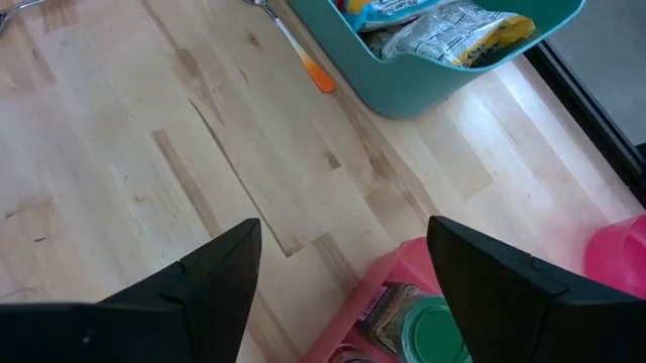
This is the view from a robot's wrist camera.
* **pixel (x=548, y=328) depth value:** 64 mm
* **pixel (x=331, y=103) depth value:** 324 mm
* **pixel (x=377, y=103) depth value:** 304 mm
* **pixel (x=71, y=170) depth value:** 265 mm
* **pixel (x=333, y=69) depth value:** 332 mm
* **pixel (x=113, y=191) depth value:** 267 mm
